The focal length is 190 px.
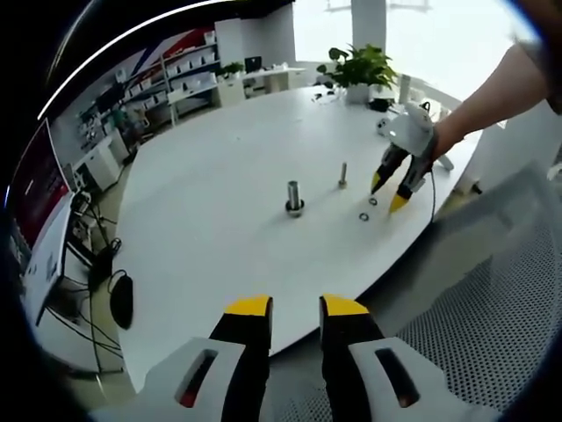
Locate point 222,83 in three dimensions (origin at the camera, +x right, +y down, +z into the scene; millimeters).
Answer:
(-1061, -1965, 2160)

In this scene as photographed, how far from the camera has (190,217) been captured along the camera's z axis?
0.37 meters

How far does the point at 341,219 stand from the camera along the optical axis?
0.34 m

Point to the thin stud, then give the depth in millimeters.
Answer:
(342, 174), 373 millimeters

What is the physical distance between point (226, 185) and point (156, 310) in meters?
0.32

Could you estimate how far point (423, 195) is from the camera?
1.195 feet

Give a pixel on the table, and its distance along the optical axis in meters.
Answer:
(202, 211), 0.375 meters

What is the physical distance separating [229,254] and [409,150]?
33.8 centimetres

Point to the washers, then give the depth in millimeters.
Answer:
[363,215], 338 millimeters

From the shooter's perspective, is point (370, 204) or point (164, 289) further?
point (370, 204)

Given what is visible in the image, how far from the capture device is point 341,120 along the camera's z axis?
0.66 metres

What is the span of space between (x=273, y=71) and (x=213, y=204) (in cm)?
330.6

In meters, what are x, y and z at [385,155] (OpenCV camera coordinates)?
(0.184, -0.118, 0.326)

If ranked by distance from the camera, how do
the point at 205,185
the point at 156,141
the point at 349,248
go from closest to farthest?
the point at 349,248 → the point at 205,185 → the point at 156,141

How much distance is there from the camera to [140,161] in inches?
24.62

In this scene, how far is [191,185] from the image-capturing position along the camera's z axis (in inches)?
17.46

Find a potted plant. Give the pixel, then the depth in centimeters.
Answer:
(356,66), 66.9 centimeters

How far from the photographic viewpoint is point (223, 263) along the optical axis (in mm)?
292

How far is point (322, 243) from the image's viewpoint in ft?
1.01

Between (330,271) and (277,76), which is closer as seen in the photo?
(330,271)

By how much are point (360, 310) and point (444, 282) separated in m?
0.27
